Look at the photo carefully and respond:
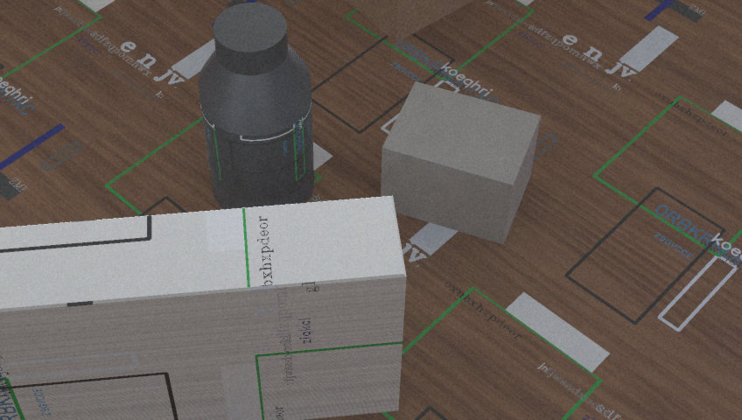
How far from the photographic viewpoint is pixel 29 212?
56.0 centimetres

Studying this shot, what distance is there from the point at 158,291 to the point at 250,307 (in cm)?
3.3

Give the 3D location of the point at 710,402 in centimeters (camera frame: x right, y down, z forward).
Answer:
(14.0, 7.9, 50.0)

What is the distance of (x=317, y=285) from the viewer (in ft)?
1.384

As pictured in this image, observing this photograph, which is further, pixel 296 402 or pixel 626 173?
pixel 626 173

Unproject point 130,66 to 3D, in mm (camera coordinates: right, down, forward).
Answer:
(-123, -74, 622)

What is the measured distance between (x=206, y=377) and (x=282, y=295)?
5.8cm

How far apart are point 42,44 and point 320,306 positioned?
0.913ft

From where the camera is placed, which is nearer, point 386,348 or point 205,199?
point 386,348

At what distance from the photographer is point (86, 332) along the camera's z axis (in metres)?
0.427

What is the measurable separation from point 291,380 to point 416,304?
0.084 metres

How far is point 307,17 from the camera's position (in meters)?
0.647

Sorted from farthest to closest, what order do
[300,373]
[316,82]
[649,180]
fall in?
[316,82] → [649,180] → [300,373]

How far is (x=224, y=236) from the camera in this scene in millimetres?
433

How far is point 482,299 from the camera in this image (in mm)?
532

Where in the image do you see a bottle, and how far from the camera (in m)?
(256, 111), 0.504 m

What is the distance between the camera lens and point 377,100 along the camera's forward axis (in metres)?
0.608

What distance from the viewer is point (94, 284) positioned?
16.50 inches
